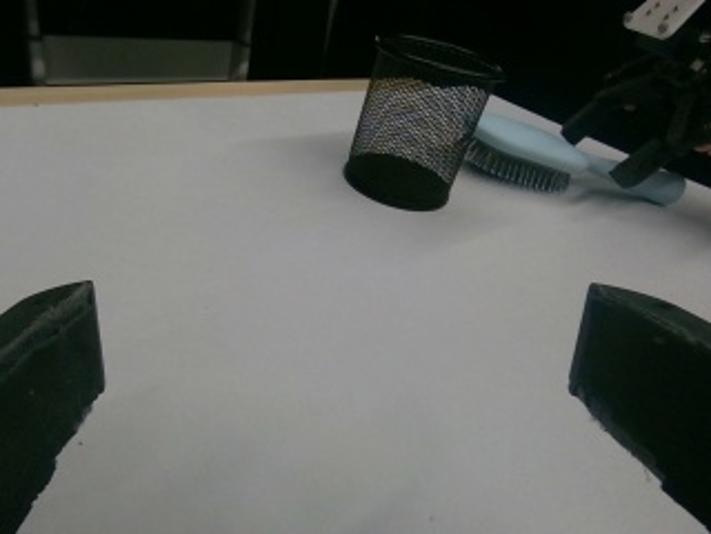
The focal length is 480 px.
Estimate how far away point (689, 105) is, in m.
0.372
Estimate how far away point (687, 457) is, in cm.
6.7
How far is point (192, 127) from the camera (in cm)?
39.5
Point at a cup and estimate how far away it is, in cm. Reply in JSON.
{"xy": [432, 83], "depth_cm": 30.1}
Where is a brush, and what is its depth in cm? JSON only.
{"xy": [521, 154], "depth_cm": 40.1}
